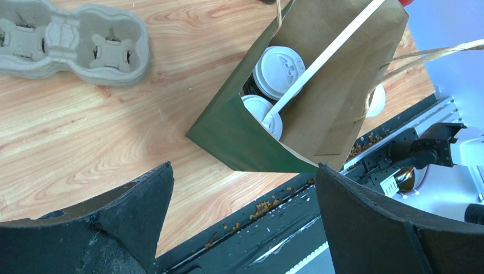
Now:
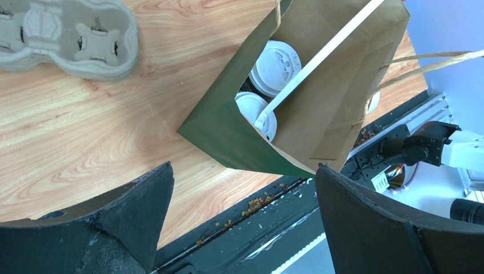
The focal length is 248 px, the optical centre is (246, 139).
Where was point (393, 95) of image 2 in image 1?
[400, 99]
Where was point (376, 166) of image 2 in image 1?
[384, 170]
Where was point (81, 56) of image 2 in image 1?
[96, 64]
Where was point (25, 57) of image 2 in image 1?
[46, 66]
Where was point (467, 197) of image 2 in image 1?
[482, 202]
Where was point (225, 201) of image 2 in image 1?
[232, 204]
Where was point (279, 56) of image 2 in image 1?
[283, 61]
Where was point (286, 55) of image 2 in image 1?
[291, 60]
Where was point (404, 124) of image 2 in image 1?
[412, 127]
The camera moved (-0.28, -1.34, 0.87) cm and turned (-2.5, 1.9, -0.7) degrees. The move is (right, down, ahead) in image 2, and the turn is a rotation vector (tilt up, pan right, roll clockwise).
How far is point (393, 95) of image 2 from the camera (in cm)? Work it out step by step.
In image 1: (400, 99)
Lens distortion: small
With the camera's turn undone = (400, 99) rotated by (2.5, -1.9, 0.7) degrees = (390, 91)
Shift in y = 91 - 95 = -4 px, too small to triangulate
Depth ≈ 64.1 cm
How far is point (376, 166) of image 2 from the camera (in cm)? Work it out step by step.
In image 1: (384, 170)
Lens distortion: small
With the camera's turn undone = (384, 170) rotated by (2.5, -1.9, 0.7) degrees = (373, 160)
Shift in y = 160 - 166 = -6 px, too small to triangulate
Depth ≈ 59.2 cm
